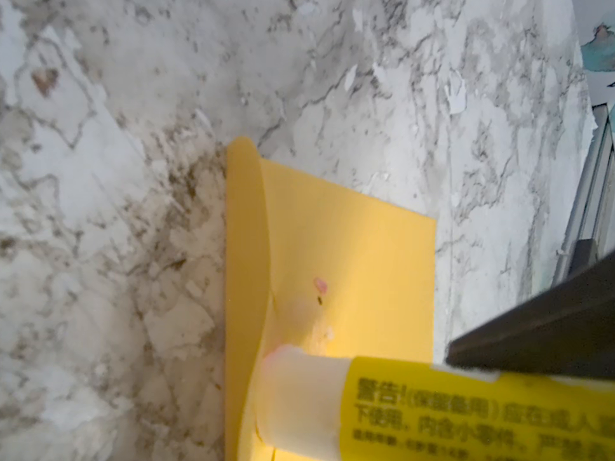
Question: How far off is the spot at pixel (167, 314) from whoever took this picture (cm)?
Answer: 8.8

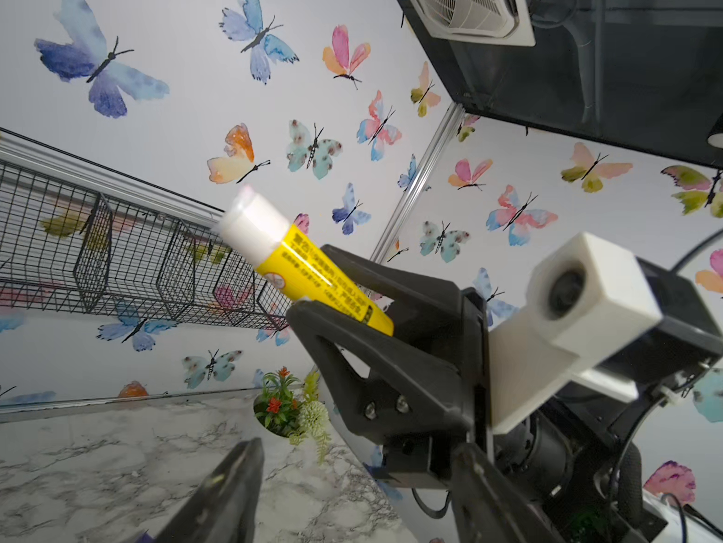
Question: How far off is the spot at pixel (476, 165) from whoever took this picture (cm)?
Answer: 84.6

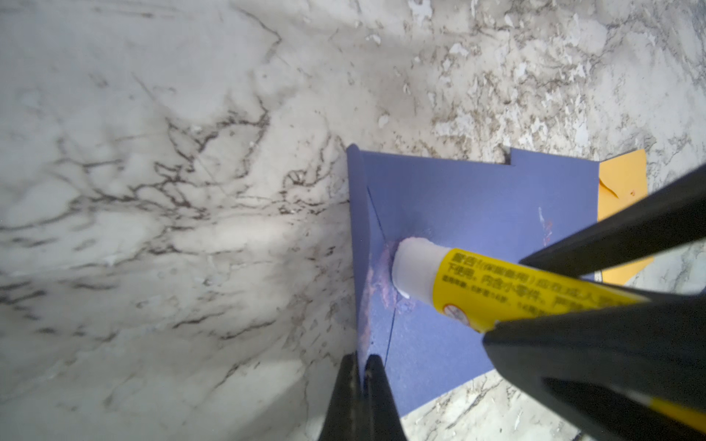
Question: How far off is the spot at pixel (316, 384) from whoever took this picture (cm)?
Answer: 9.6

